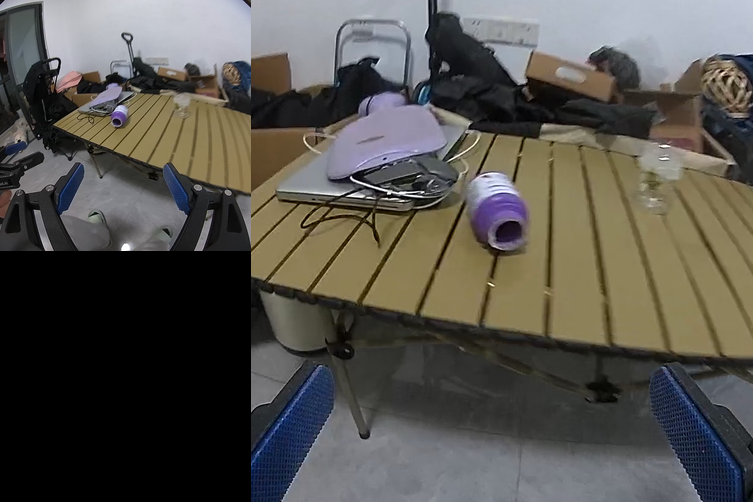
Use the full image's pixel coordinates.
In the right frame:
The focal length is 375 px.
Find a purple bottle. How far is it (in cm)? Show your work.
Location: (497, 211)
Edge pixels: (469, 220), (526, 206)
Size in pixels = sqrt((526 - 469)^2 + (220 - 206)^2) = 59 px
Real size: about 6.4 cm
Depth = focal length * real size / size in pixels = 375 * 6.4 / 59 = 40.7 cm
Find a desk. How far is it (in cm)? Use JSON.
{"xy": [676, 283], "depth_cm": 40.0}
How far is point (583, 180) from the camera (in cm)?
60.7
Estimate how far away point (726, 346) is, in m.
0.322
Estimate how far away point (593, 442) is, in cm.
72.8
